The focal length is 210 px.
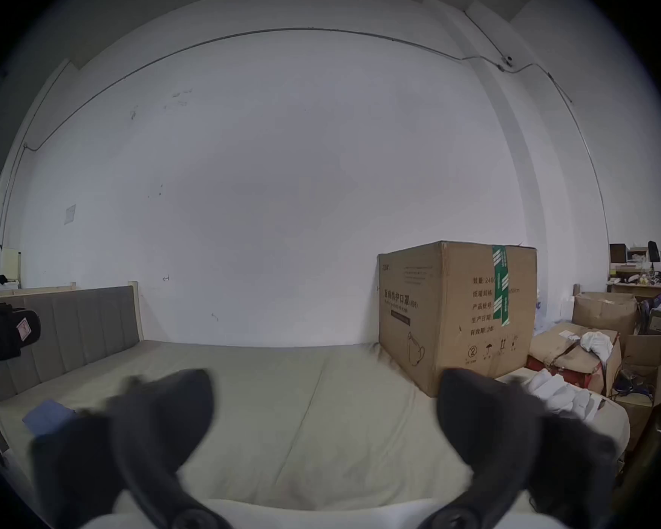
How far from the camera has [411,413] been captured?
48.1 cm

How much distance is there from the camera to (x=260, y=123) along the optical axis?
1.134 metres

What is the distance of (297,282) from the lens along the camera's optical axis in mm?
1131

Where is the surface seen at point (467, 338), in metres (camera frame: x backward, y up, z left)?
(-0.572, -0.232, -0.445)

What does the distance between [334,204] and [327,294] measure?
1.632ft

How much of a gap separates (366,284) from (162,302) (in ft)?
4.070

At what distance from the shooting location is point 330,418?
489 mm

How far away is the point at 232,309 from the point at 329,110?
1377 millimetres

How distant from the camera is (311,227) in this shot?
1.148 meters

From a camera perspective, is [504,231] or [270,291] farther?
[504,231]

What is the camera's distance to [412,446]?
13.83 inches

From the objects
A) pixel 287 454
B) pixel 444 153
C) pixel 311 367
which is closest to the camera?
pixel 287 454

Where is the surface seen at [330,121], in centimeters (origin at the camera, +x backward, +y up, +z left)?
(-117.7, 91.5, -0.6)

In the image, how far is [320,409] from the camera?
533 mm

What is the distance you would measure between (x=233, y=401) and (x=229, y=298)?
656 mm

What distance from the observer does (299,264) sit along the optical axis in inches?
44.73

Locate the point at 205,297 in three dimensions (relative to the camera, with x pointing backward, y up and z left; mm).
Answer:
(-1069, -181, 712)

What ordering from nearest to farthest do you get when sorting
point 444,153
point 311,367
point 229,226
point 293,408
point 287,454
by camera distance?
point 287,454
point 293,408
point 311,367
point 229,226
point 444,153

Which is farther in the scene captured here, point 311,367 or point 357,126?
point 357,126

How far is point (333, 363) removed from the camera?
0.873 metres

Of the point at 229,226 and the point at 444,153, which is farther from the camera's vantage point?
the point at 444,153

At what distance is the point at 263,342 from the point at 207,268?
0.529 metres

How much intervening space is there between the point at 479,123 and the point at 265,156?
1.771m
